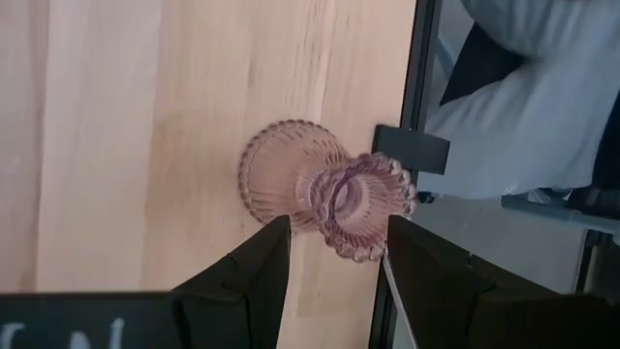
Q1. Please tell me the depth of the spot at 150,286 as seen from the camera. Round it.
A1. About 18 cm

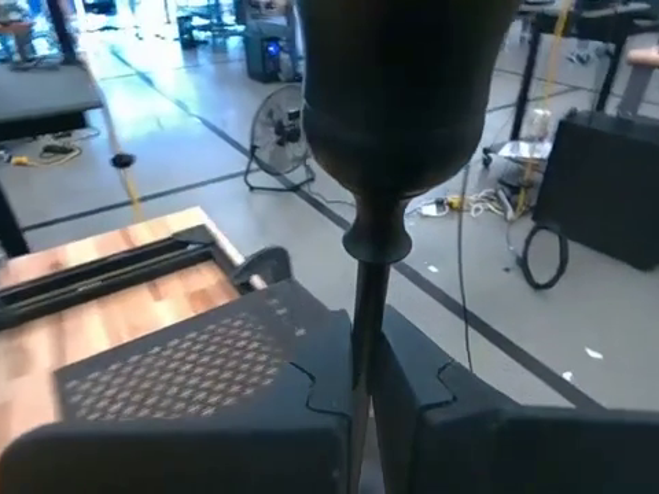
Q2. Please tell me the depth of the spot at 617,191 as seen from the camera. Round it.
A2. About 200 cm

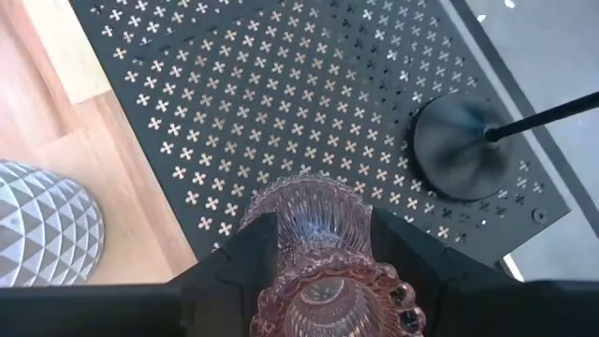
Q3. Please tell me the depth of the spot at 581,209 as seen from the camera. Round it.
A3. About 129 cm

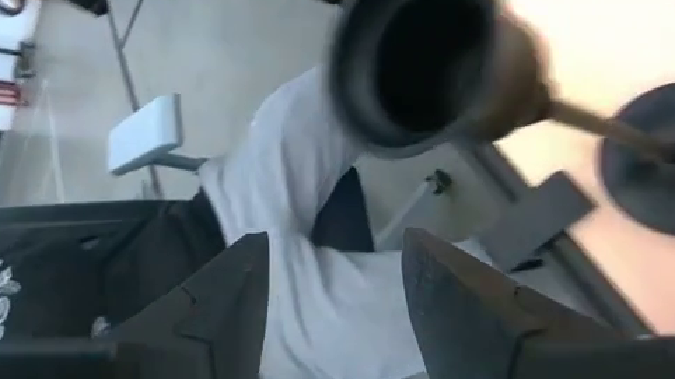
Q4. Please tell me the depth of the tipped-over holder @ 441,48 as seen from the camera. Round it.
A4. About 9 cm

